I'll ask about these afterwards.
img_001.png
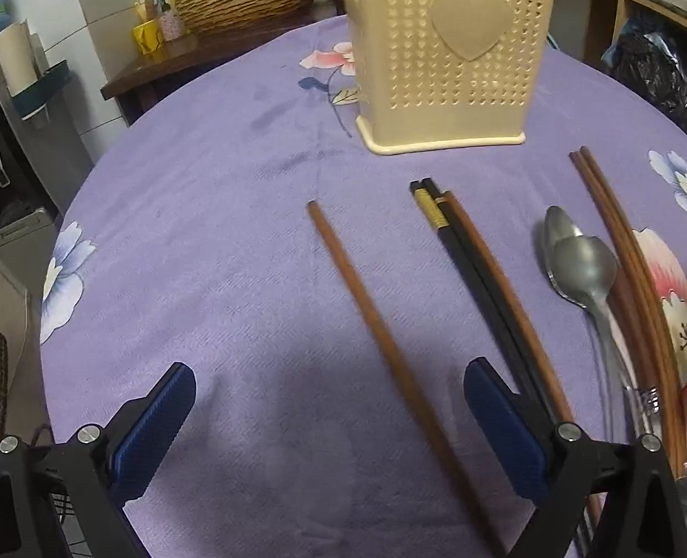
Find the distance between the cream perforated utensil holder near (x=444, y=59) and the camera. 16.8 centimetres
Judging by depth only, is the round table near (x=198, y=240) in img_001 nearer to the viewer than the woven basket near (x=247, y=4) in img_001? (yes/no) yes
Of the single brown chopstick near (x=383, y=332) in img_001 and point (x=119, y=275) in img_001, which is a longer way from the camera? point (x=119, y=275) in img_001
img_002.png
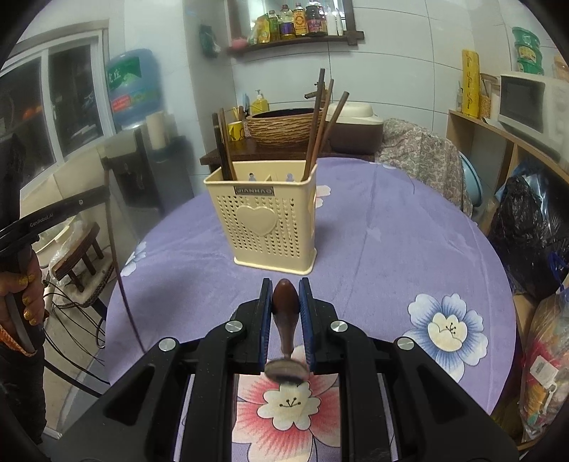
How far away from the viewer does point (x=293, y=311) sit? 10.5 centimetres
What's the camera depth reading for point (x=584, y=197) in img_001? 18.7 centimetres
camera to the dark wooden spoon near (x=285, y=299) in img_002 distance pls 10.4 centimetres
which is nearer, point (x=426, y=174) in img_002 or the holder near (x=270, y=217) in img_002 the holder near (x=270, y=217) in img_002
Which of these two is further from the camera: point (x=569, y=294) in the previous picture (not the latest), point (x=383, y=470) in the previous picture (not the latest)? point (x=569, y=294) in the previous picture (not the latest)
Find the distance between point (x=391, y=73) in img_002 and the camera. 84.4 centimetres
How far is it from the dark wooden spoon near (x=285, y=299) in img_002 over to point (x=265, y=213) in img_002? 17.8 centimetres
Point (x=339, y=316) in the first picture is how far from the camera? 15.1 centimetres
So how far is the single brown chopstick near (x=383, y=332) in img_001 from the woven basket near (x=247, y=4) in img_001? 77.9 centimetres
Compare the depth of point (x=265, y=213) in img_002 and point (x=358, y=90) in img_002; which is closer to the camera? point (x=265, y=213) in img_002
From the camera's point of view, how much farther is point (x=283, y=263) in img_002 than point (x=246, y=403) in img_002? 14.6 centimetres
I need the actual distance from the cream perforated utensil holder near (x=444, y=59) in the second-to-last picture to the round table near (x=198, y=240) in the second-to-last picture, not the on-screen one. 18.8 centimetres
